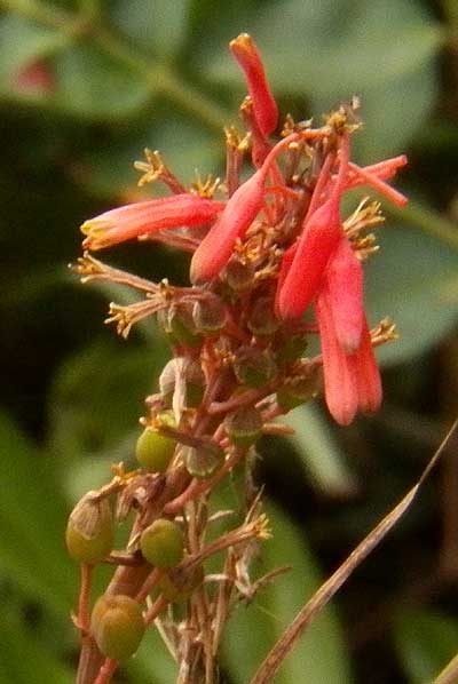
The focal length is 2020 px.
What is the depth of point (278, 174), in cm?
38.8
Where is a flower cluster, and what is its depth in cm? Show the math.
Pixel: (278, 230)
Endpoints: (230, 45), (378, 405)
Span in the image = √((378 - 230)² + (405 - 45)²) = 389 px
Real span ≈ 7.4 cm
Distance from the camera = focal length · real span / span in the image = 2020 · 7.4 / 389 = 38.4 cm
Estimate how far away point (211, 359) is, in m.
0.385
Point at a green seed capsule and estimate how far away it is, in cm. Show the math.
Pixel: (89, 531)
Endpoints: (87, 563), (93, 495)
Span in the image = √((93 - 87)² + (563 - 495)²) = 68 px
Real span ≈ 1.3 cm
Distance from the camera = focal length · real span / span in the image = 2020 · 1.3 / 68 = 38.6 cm
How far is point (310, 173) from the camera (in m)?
0.391
